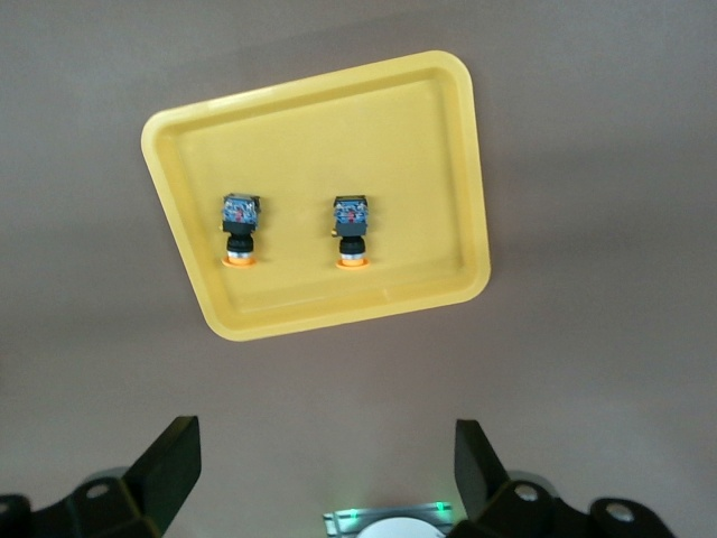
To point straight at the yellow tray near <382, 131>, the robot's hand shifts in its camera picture up.
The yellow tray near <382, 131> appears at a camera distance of 45.4 centimeters.
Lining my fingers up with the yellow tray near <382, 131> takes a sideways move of 3.6 centimeters right.
